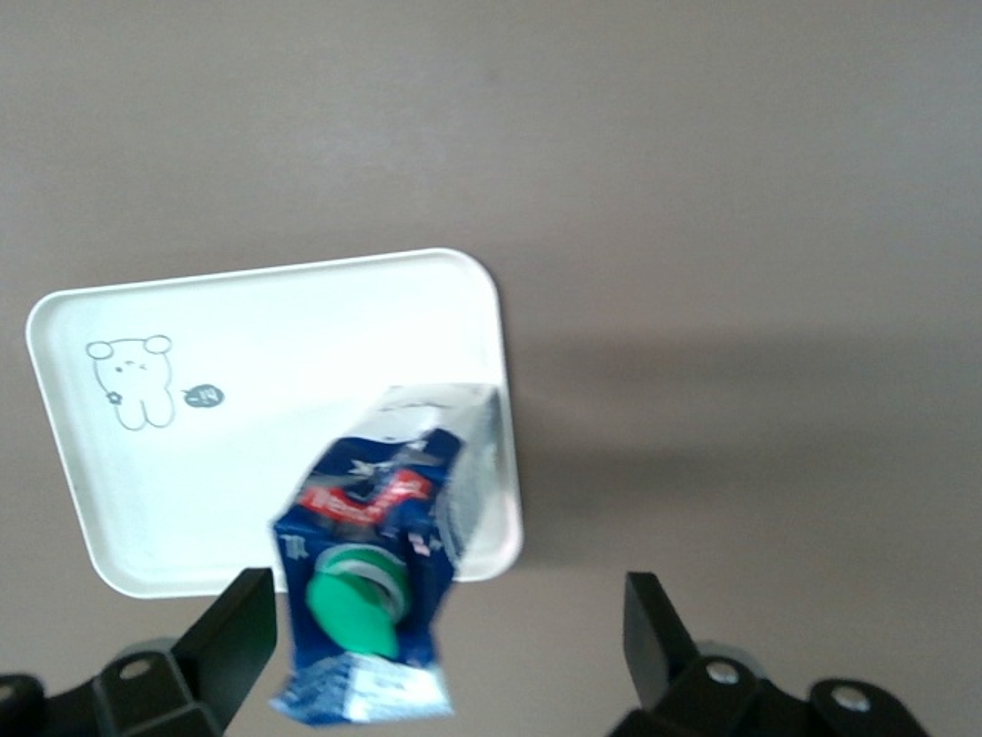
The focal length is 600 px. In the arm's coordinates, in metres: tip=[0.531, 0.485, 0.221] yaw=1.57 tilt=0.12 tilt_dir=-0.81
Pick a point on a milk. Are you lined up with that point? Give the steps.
Milk: at (372, 575)
Going straight down, the gripper lands at: (503, 398)
Error right in the image ≈ -0.031 m
Error up in the image ≈ -0.010 m
Image right, in the arm's axes = (cos(yaw), sin(yaw)) = (cos(1.57), sin(1.57)) = (0.001, 1.000)
Image up, in the arm's axes = (-sin(yaw), cos(yaw)) = (-1.000, 0.001)
Move = error right × image right + error up × image up = -0.031 × (0.001, 1.000) + (-0.010) × (-1.000, 0.001) = (0.010, -0.031) m
New position = tip + move = (0.531, 0.485) + (0.010, -0.031) = (0.541, 0.454) m
Distance to move = √(0.010² + (-0.031)²) = 0.033 m
Lined up (within 0.02 m)? 0.033 ≥ 0.02, so no
